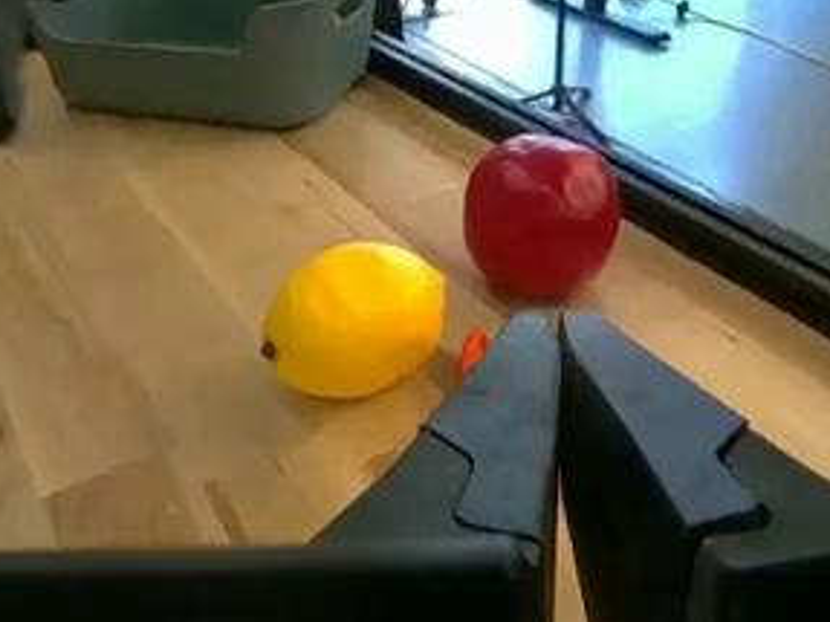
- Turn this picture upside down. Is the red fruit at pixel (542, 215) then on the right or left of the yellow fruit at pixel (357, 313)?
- left
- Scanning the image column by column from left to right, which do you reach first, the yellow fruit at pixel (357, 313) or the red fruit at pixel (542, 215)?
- the yellow fruit
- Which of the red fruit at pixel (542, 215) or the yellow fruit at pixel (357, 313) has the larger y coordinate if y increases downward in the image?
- the yellow fruit
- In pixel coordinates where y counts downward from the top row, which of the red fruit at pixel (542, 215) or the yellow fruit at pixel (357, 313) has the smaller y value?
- the red fruit
